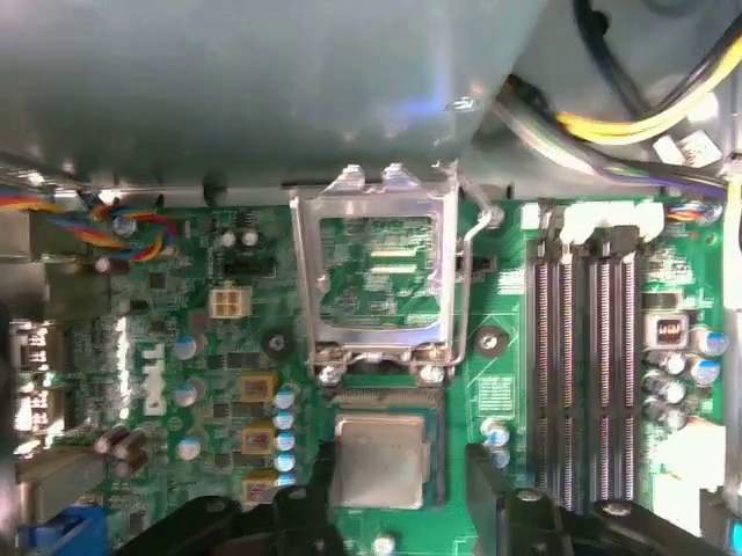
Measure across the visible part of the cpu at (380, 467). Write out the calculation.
Real size ≈ 3.4 cm
Opposite edges: (379, 509), (383, 413)
Apparent size = √((383 - 379)² + (509 - 413)²) = 96 px
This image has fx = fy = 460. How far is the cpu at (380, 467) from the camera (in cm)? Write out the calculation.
Depth = focal length × real size / apparent size = 460 × 3.4 / 96 = 16.3 cm
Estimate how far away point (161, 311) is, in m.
0.17
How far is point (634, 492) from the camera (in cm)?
15.4
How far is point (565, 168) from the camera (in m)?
0.17
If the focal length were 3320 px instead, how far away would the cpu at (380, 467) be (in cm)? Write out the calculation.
Depth = focal length × real size / apparent size = 3320 × 3.4 / 96 = 117.6 cm
